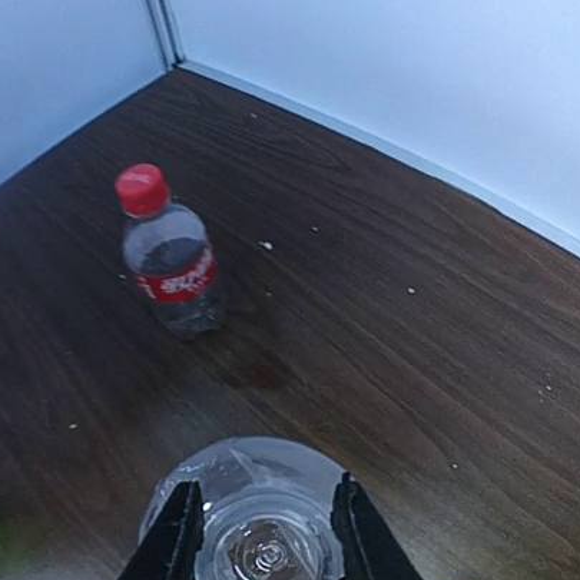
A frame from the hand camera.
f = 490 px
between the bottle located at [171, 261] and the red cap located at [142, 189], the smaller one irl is the red cap.
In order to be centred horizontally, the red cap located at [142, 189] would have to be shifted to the right.
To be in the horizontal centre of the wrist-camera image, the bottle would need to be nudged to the right.
